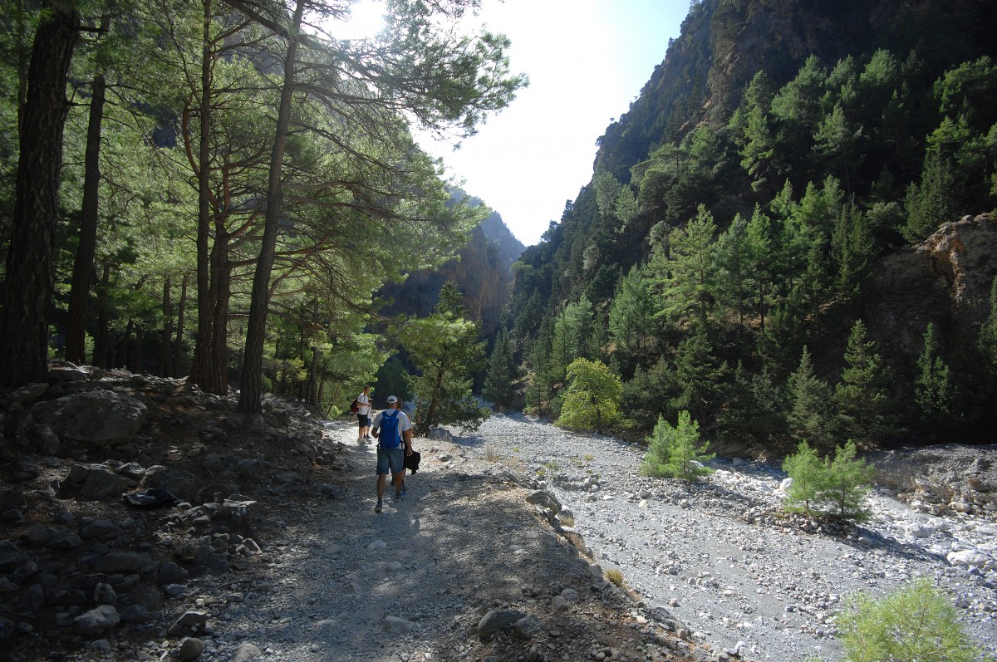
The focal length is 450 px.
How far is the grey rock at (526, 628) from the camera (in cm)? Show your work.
Endpoints: (517, 636), (537, 617)
Physical span ~ 20.6 cm
Span in pixels = sqrt((537 - 517)**2 + (636 - 617)**2) = 28 px
Distance = focal length * physical span / span in pixels = 450 * 20.6 / 28 = 331.1 cm
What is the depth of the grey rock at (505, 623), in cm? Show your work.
Endpoints: (478, 634), (526, 613)
Physical span ~ 39.8 cm
Span in pixels = sqrt((526 - 478)**2 + (634 - 613)**2) = 52 px
Distance = focal length * physical span / span in pixels = 450 * 39.8 / 52 = 344.4 cm
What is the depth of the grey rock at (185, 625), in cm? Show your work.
Endpoints: (169, 628), (204, 628)
Physical span ~ 25.8 cm
Span in pixels = 204 - 169 = 35 px
Distance = focal length * physical span / span in pixels = 450 * 25.8 / 35 = 331.7 cm
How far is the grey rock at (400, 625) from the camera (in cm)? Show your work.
Endpoints: (383, 623), (413, 627)
Physical span ~ 24.6 cm
Span in pixels = sqrt((413 - 383)**2 + (627 - 623)**2) = 30 px
Distance = focal length * physical span / span in pixels = 450 * 24.6 / 30 = 369.0 cm
